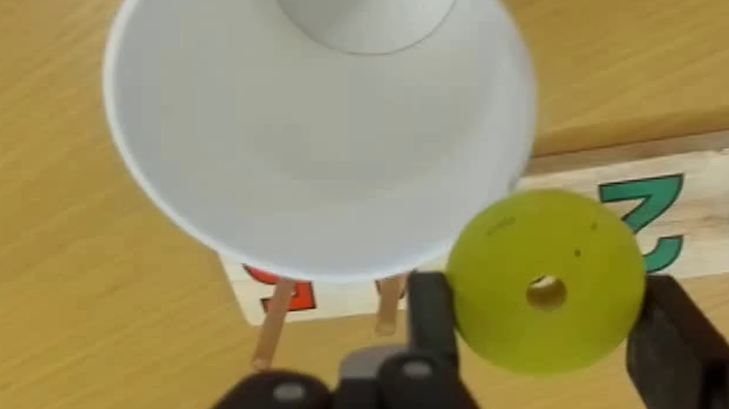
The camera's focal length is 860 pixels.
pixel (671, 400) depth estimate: 6 in.
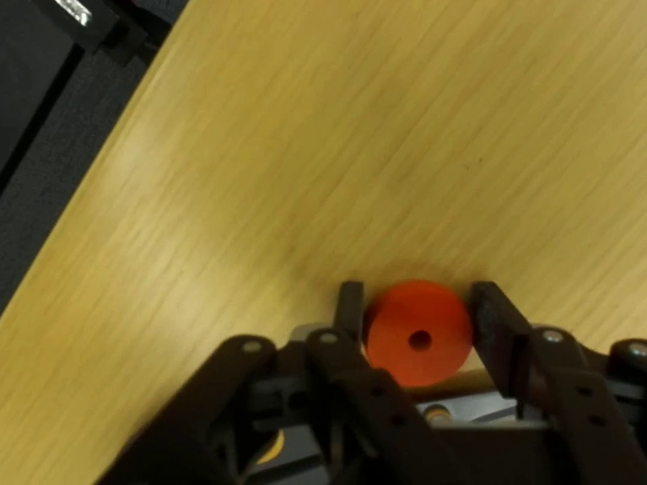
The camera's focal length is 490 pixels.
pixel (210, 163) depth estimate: 6 in.
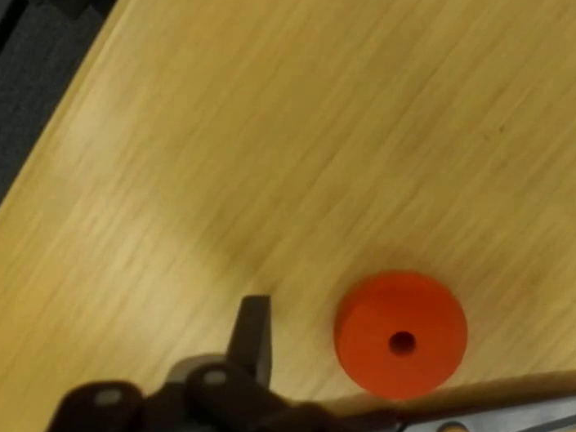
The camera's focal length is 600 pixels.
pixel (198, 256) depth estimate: 7 in.
